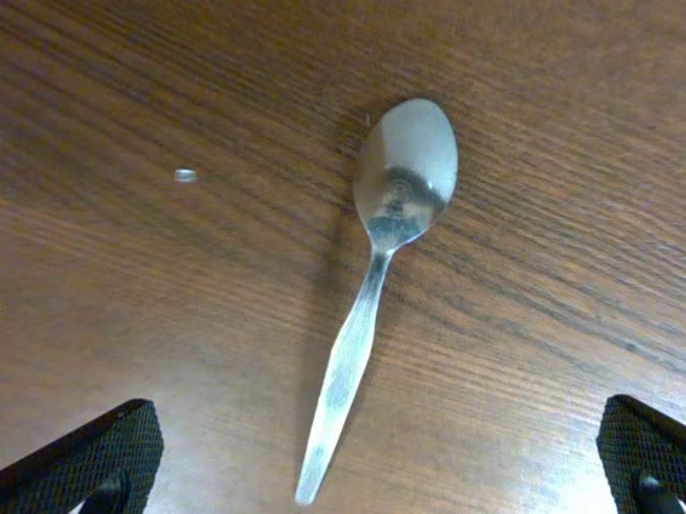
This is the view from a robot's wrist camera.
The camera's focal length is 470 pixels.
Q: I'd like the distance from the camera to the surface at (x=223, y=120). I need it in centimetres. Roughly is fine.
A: 14 cm
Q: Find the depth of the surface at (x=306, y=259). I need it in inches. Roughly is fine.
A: 6 in
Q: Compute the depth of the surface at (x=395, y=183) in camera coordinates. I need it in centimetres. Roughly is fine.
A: 13 cm
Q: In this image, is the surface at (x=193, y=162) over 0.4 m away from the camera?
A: No
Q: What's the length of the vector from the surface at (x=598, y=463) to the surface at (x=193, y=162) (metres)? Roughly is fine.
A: 0.16 m
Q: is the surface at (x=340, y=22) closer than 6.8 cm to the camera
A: No
